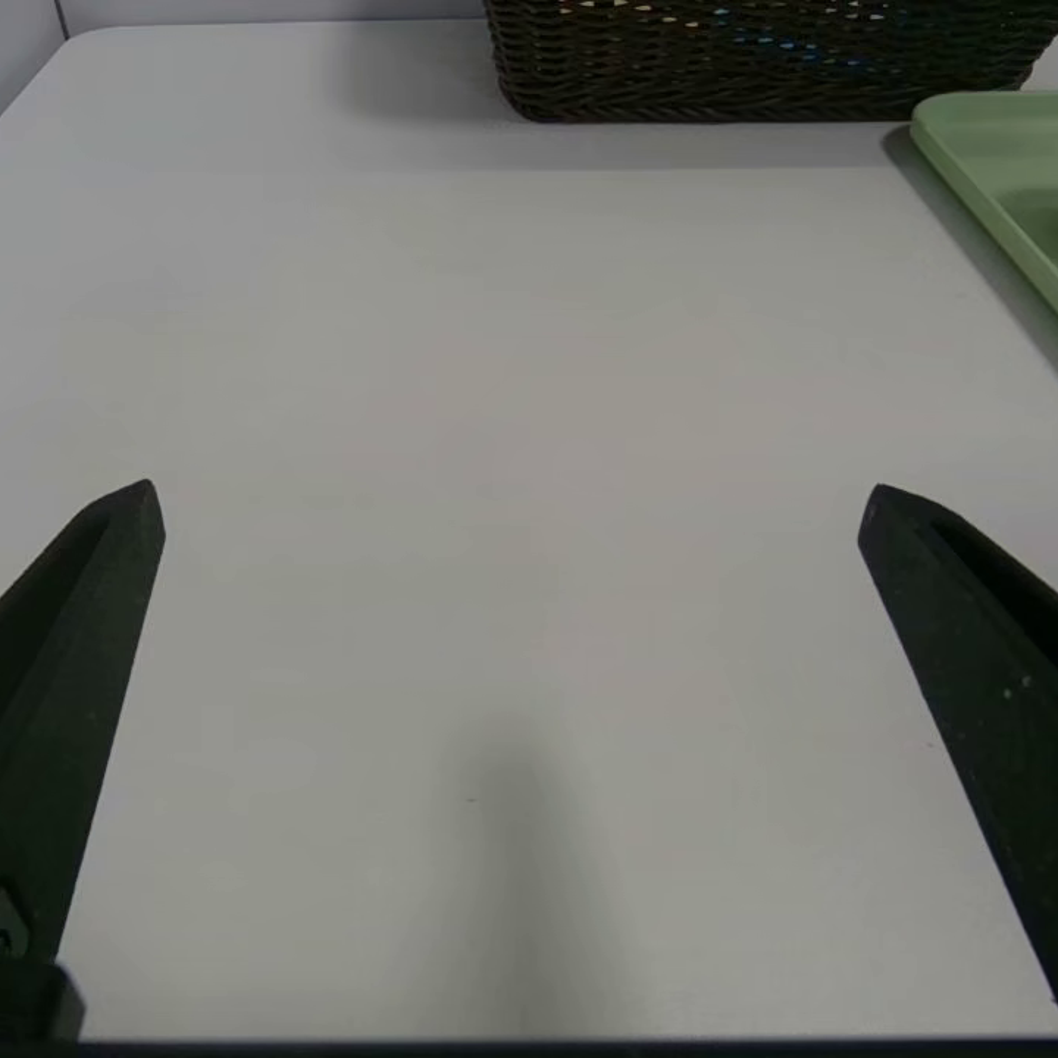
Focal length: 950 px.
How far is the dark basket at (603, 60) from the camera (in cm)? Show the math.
Real size ≈ 23.6 cm
Opposite edges: (497, 60), (1035, 60)
Apparent size = 1035 - 497 = 538 px
Distance = focal length × real size / apparent size = 950 × 23.6 / 538 = 41.7 cm
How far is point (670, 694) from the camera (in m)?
0.213
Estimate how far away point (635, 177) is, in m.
0.400
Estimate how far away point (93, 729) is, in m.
0.097
